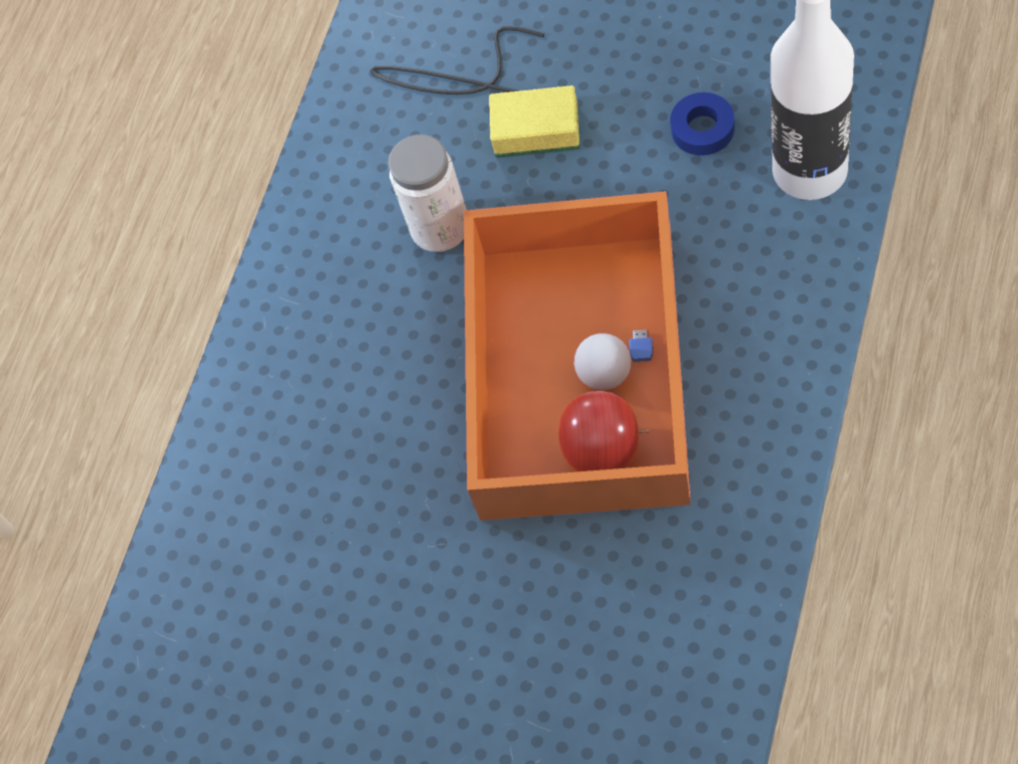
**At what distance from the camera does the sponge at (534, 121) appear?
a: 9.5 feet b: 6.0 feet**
b

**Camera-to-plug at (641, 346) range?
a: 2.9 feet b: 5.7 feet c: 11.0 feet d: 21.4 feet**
b

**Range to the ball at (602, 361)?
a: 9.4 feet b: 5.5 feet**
b

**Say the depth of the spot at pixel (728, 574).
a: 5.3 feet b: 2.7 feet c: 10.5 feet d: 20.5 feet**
a

